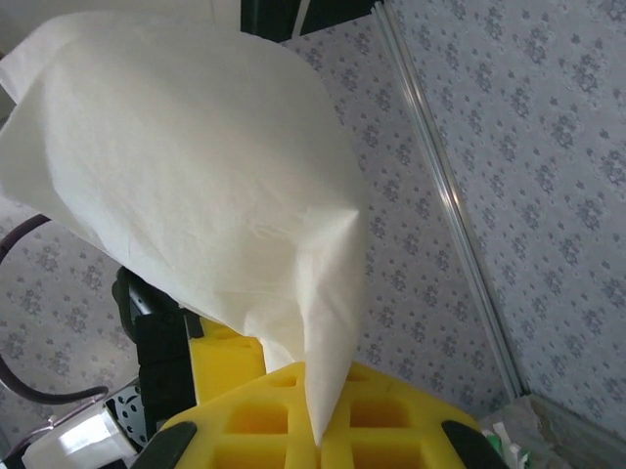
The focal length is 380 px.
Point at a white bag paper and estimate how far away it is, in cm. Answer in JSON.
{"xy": [186, 146], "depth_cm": 8.2}
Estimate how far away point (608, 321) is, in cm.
61.3
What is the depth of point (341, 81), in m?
0.83
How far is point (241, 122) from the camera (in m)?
0.08
